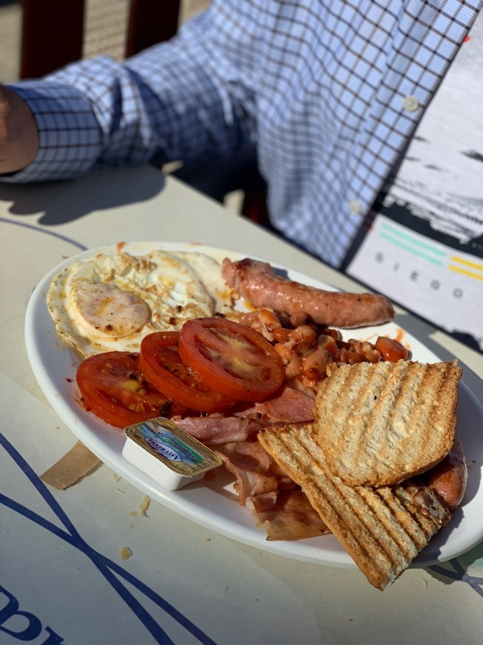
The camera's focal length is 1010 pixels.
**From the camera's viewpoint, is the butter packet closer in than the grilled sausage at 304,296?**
yep

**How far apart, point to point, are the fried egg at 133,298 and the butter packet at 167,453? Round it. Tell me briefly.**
It comes to 14 centimetres.

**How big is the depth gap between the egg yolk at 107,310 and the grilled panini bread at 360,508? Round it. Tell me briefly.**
The egg yolk at 107,310 is 9 centimetres farther back.

